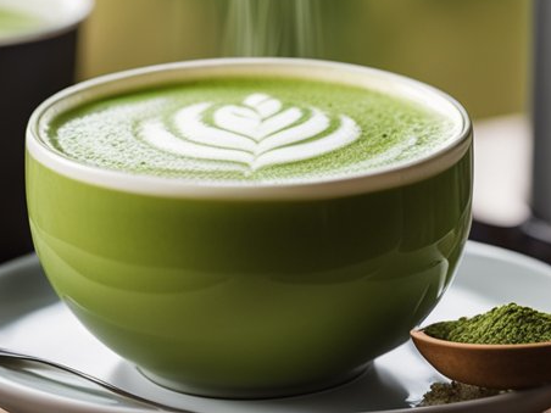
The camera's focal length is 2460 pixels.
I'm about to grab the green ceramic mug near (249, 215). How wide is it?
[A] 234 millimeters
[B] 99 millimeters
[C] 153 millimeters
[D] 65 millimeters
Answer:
B
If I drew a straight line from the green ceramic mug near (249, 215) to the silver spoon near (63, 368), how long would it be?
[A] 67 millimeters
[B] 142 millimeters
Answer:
A
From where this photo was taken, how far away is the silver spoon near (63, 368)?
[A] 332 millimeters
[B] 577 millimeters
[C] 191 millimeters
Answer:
B
